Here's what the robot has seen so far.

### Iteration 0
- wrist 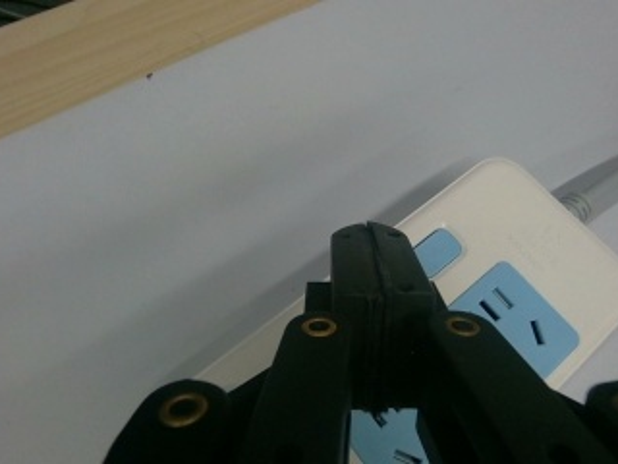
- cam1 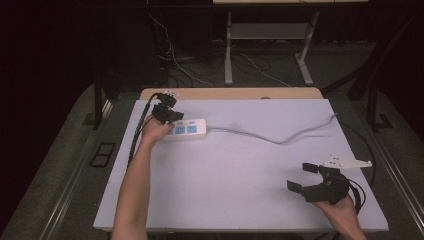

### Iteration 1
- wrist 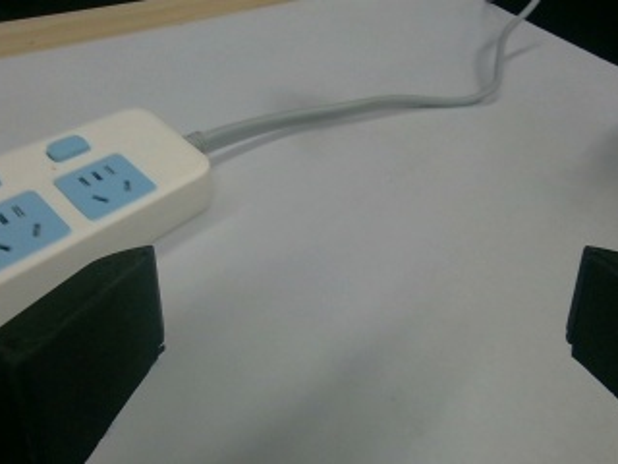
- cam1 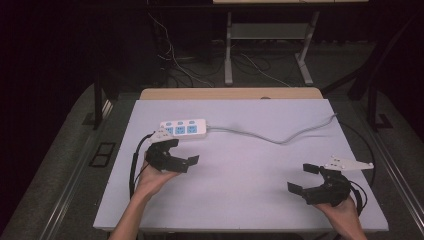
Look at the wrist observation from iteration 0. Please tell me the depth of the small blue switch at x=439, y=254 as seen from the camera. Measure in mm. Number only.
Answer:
138
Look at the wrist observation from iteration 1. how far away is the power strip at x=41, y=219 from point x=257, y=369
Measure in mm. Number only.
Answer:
113
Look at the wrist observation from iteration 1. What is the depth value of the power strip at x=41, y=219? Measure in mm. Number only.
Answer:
183
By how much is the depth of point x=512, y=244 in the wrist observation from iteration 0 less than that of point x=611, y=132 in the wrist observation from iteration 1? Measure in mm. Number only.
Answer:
224
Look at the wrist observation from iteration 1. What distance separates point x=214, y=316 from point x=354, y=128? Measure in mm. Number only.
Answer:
178
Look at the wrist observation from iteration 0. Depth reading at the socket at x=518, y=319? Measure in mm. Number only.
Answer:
130
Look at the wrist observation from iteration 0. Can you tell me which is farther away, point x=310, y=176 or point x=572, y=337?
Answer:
point x=310, y=176
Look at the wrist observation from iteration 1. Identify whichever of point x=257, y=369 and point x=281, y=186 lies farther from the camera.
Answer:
point x=281, y=186
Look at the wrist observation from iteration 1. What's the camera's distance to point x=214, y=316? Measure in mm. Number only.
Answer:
197
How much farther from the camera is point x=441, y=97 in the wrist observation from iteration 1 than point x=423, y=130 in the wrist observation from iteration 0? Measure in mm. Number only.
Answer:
151
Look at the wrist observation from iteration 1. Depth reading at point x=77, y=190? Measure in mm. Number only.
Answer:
196
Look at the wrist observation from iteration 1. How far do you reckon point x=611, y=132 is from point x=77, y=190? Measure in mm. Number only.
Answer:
420
